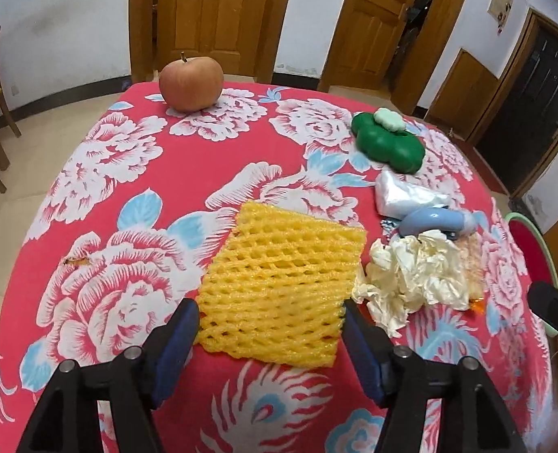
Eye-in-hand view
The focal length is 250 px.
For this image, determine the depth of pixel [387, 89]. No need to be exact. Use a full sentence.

Looking through the camera, pixel [387, 89] is about 2153 mm away.

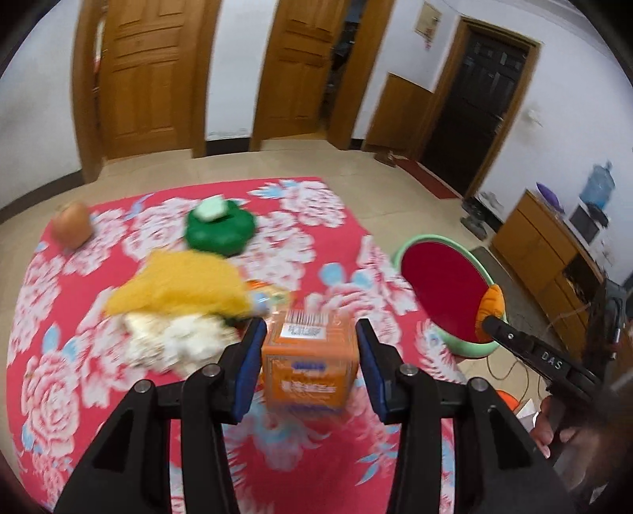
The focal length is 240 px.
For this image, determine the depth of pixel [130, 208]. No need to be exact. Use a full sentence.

Looking through the camera, pixel [130, 208] is about 296 mm away.

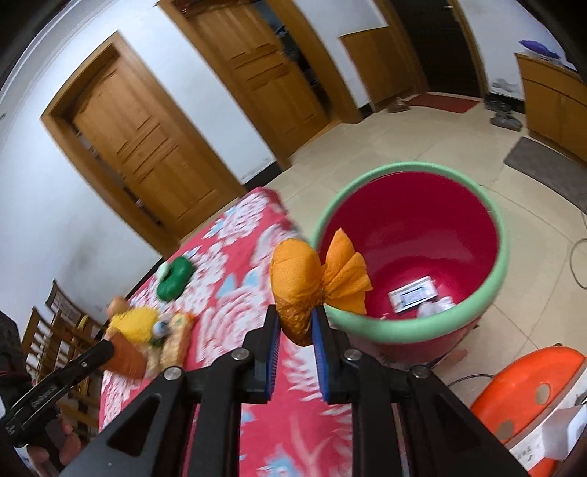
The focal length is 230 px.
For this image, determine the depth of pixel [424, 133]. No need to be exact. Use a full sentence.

Looking through the camera, pixel [424, 133] is about 1246 mm away.

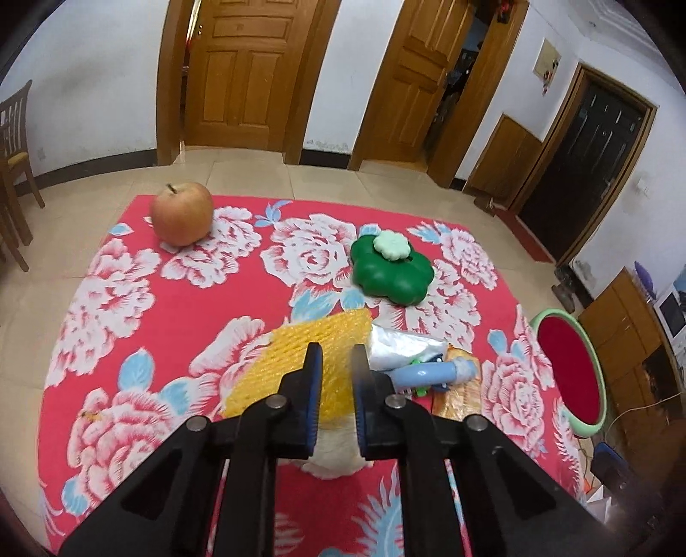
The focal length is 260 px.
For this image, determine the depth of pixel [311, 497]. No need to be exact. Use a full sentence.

Looking through the camera, pixel [311, 497] is about 129 mm away.

